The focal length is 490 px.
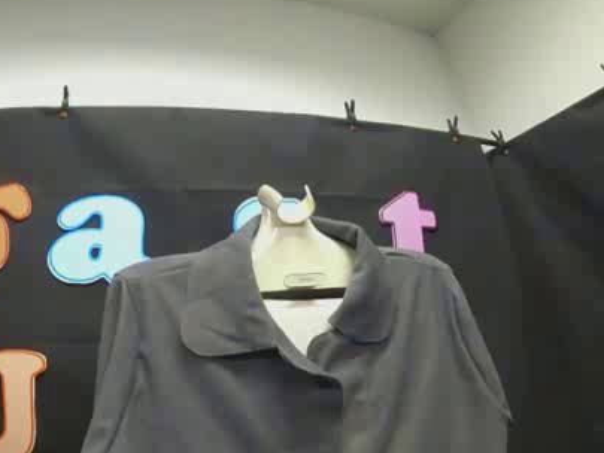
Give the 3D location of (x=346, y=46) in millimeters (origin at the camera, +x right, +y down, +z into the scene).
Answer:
(262, -978, 2197)

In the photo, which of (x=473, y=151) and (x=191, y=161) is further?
(x=473, y=151)

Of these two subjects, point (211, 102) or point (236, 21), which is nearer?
point (211, 102)

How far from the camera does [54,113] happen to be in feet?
3.861

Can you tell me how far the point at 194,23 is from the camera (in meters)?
1.925

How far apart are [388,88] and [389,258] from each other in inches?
70.25

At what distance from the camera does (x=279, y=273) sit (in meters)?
0.531

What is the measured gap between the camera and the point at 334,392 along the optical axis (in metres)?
0.462

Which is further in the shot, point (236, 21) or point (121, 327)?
point (236, 21)

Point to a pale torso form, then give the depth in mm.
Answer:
(299, 255), 552 mm

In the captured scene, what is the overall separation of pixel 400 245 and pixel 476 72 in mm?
1499

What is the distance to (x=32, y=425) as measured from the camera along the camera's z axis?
2.762 feet

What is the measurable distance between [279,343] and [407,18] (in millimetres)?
2501

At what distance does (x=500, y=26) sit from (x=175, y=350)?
93.22 inches

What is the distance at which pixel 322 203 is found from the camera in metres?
1.284

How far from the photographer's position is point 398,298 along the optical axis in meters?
0.546

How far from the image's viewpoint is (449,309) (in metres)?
0.557

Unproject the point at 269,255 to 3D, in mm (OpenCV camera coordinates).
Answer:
(-36, 37, 545)
